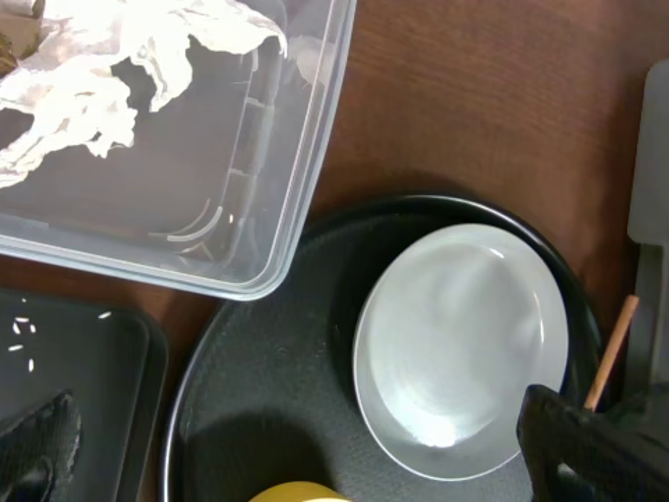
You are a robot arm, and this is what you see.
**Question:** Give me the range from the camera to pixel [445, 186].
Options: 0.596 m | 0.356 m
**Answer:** 0.356 m

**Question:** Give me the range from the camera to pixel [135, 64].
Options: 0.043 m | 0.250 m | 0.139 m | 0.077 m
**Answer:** 0.250 m

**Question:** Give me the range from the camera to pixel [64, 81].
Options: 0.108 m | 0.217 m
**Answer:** 0.217 m

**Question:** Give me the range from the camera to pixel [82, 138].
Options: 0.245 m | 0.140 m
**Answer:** 0.245 m

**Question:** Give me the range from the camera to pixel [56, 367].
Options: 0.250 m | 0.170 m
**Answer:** 0.250 m

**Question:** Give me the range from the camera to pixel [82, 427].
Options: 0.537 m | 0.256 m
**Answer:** 0.256 m

